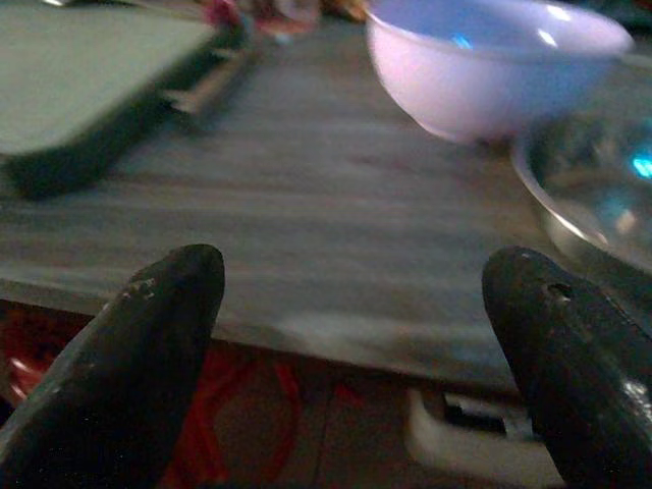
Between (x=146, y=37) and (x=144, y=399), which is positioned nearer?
(x=144, y=399)

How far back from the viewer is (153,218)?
0.197 m

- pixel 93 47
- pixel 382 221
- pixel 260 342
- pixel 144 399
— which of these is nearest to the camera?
pixel 144 399

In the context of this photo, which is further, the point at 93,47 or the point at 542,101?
the point at 93,47

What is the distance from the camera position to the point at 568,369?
67 millimetres

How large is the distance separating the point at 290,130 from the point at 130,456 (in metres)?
0.228

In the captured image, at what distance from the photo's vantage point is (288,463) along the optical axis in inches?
31.81

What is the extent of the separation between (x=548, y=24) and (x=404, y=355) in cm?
25.4

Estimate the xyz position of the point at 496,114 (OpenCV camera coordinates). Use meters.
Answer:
(0.085, -0.065, 0.209)

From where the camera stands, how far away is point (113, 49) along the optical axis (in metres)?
0.300

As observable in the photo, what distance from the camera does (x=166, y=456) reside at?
0.226 ft

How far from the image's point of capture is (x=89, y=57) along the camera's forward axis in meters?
0.287

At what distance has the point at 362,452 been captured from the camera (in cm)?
82.2

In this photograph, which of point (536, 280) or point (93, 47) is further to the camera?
point (93, 47)

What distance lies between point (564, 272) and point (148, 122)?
24.3cm

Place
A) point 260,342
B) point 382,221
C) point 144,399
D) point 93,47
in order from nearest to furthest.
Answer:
point 144,399, point 260,342, point 382,221, point 93,47

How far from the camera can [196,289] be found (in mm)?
80

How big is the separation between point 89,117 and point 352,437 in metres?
0.790

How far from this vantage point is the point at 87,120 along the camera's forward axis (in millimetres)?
217

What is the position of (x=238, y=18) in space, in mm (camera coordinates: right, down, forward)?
(-79, -200, 366)

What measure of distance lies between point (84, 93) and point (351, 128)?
0.532 ft

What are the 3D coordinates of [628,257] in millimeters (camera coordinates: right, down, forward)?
(108, 5, 149)

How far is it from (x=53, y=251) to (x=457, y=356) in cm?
17.2
